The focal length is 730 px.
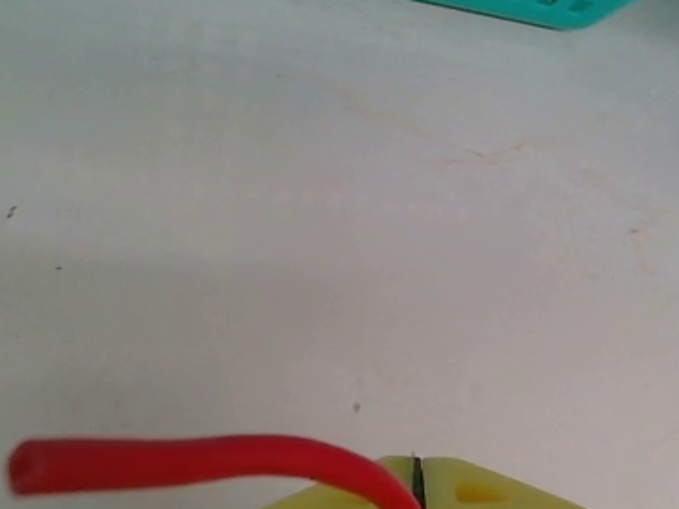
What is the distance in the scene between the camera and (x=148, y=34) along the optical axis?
19.5 centimetres

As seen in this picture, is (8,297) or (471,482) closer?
(471,482)

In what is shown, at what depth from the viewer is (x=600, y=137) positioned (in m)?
0.217

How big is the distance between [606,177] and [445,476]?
5.95 inches

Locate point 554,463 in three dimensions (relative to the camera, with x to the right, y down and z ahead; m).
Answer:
(0.052, 0.051, 0.173)

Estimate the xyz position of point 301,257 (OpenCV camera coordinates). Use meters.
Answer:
(-0.009, 0.001, 0.180)

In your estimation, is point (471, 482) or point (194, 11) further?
point (194, 11)

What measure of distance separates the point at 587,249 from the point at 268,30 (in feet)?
0.357

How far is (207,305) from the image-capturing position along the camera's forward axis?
17.0cm

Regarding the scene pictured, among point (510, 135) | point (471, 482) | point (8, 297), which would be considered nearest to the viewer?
point (471, 482)

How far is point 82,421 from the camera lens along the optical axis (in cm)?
15.5

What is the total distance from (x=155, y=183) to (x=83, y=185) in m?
0.016

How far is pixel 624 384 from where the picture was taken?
185 mm

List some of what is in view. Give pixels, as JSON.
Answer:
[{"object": "red cable", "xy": [190, 458]}]

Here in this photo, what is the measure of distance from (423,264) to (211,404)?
0.062 m

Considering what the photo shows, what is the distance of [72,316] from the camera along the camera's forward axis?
0.163 meters

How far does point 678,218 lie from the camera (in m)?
0.211

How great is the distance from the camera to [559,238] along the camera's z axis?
19.8 cm
